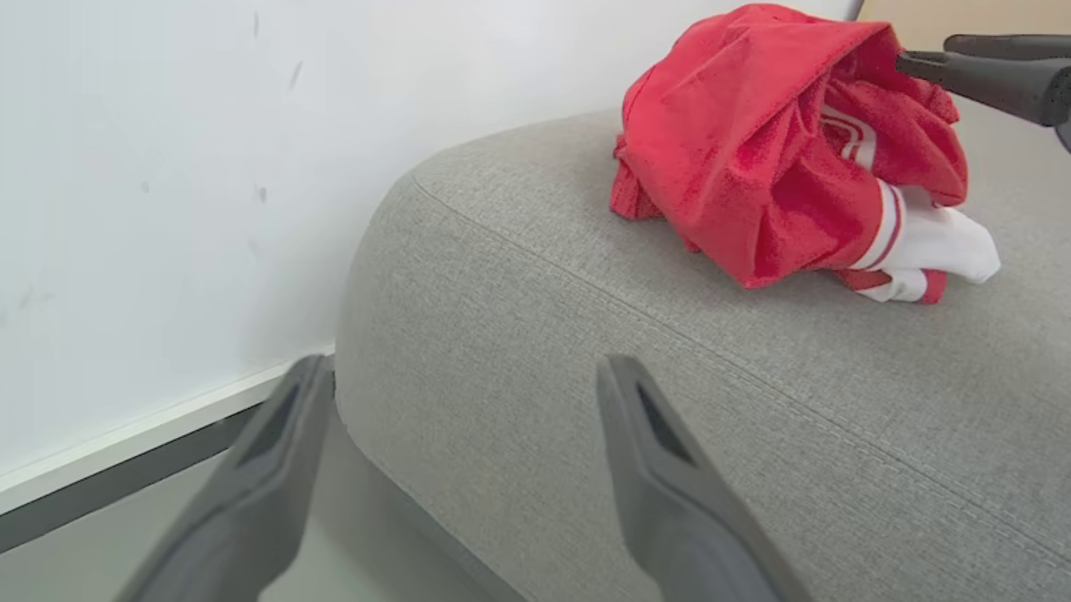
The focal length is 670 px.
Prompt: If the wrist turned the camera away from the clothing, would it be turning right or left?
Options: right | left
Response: left

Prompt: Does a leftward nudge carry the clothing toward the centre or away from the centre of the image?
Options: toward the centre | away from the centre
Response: toward the centre

